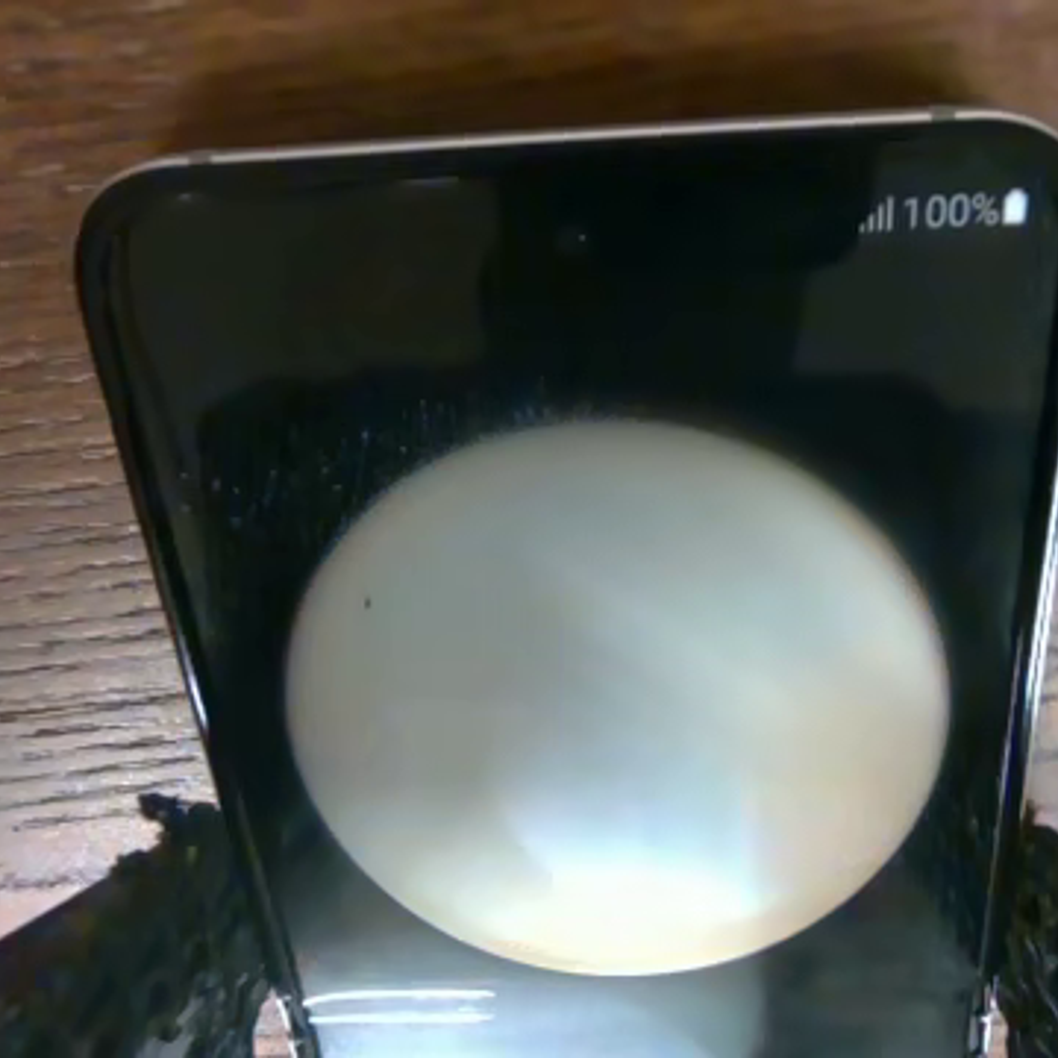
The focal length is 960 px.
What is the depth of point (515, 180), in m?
0.067
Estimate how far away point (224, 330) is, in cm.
7.0
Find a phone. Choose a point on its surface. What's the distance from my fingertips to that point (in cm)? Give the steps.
Where the fingertips would meet: pixel (638, 867), depth ~ 9.5 cm
Phone: pixel (586, 589), depth ~ 7.5 cm
Forward = object depth - fingertip depth = 7.5 - 9.5 = -2.0 cm
Right of the fingertips ~ -0.4 cm
Down from the fingertips ~ -2.9 cm
Straight-line distance = sqrt(forward**2 + right**2 + down**2) = sqrt((-2.0)**2 + (-0.4)**2 + (-2.9)**2) = 3.5 cm
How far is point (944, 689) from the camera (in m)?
0.082
